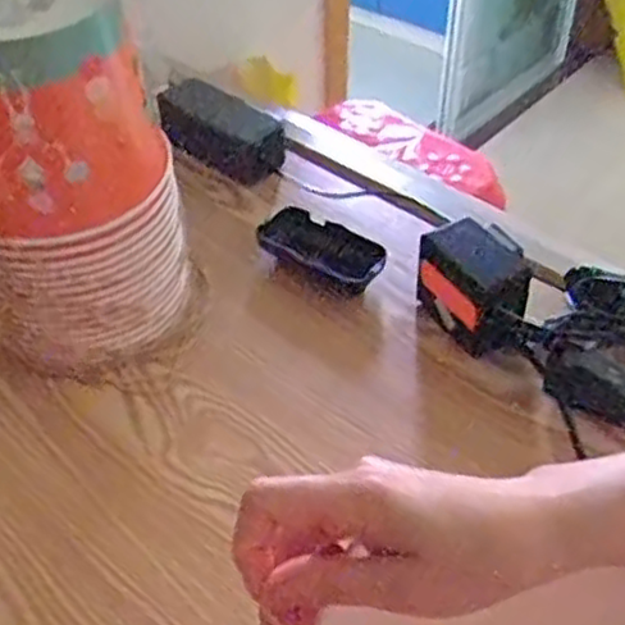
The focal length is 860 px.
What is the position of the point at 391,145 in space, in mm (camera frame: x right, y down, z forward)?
(107, -227, 1173)

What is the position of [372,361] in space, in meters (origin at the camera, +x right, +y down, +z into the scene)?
(0.044, 0.037, 0.638)

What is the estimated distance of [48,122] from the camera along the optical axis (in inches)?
20.19

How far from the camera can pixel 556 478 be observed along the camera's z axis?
350 mm

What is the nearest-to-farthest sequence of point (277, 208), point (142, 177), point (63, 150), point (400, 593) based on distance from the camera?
point (400, 593)
point (63, 150)
point (142, 177)
point (277, 208)

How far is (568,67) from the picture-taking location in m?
2.552

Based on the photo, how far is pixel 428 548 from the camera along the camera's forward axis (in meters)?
0.320

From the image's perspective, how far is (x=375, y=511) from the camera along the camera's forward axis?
322mm

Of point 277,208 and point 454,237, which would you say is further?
point 277,208

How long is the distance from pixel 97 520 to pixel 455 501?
0.980 feet

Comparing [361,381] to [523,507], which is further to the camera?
[361,381]

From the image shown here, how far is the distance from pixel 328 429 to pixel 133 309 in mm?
165

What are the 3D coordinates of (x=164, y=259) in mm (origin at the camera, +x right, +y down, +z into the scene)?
(-109, -39, 630)

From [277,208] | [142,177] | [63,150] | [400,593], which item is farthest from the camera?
[277,208]

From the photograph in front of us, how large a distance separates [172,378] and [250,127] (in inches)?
11.17

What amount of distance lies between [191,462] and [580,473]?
29.6cm

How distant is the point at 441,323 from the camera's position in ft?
2.152

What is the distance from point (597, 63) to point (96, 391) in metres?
2.123

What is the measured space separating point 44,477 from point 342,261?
0.280 meters

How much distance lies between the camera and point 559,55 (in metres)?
2.438

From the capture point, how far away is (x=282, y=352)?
0.649 m

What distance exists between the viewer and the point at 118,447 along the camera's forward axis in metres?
0.585
